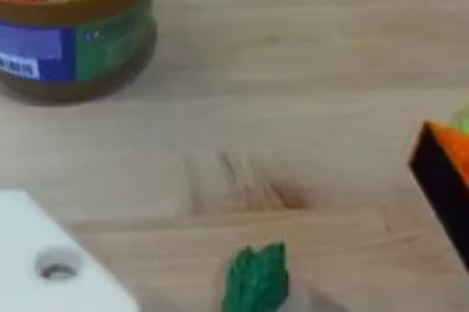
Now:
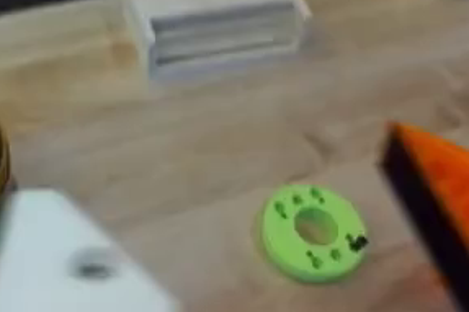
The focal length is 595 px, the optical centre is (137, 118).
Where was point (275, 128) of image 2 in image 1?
out of view
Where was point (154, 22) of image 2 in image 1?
out of view
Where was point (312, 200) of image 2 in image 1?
out of view
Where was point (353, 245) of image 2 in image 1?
out of view
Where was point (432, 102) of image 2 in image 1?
out of view
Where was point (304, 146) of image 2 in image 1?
out of view
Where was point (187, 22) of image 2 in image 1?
out of view
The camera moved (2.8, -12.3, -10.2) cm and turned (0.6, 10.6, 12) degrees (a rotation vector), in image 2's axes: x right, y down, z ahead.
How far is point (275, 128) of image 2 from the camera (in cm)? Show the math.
In image 1: out of view, so can't triangulate
Depth by eye ≈ 60.6 cm
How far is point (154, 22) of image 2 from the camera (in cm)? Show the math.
In image 1: out of view, so can't triangulate
Depth by eye ≈ 62.6 cm
